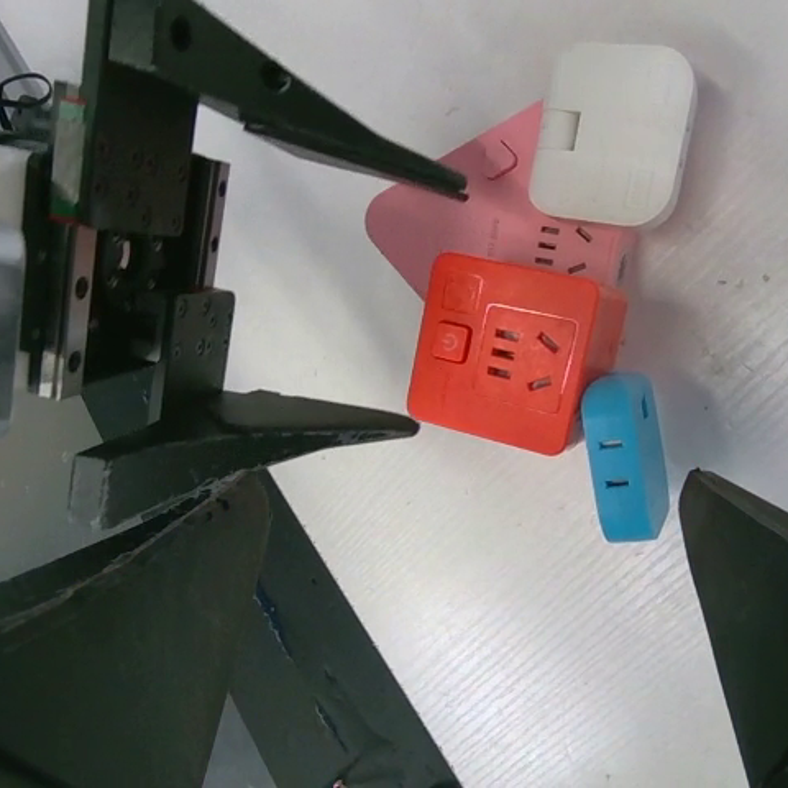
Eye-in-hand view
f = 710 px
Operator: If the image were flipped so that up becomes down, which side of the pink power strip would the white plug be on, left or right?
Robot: Right
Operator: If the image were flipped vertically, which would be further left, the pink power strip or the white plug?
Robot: The pink power strip
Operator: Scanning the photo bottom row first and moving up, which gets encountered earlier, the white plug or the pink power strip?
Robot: The pink power strip
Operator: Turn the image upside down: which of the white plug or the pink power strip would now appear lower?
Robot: The white plug
